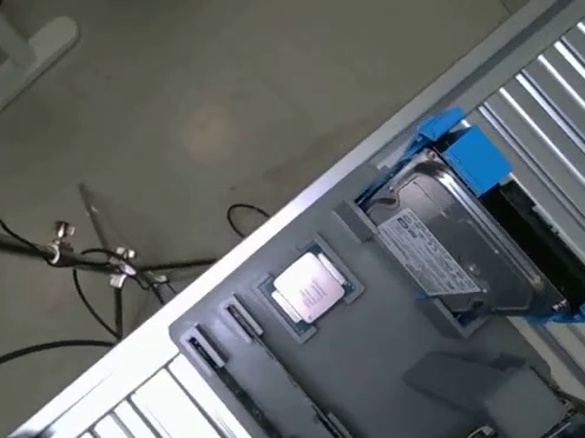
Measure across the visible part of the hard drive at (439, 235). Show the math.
Actual span: about 9.8 cm
Edge pixels: (390, 179), (508, 314)
Span in the image = sqrt((508 - 390)^2 + (314 - 179)^2) = 179 px
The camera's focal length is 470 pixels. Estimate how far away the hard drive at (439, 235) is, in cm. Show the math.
Distance from the camera = focal length * actual span / span in the image = 470 * 9.8 / 179 = 25.7 cm
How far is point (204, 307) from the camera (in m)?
0.36
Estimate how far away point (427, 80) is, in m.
1.22
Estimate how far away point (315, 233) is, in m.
0.35
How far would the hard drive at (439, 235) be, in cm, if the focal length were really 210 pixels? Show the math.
Distance from the camera = focal length * actual span / span in the image = 210 * 9.8 / 179 = 11.5 cm
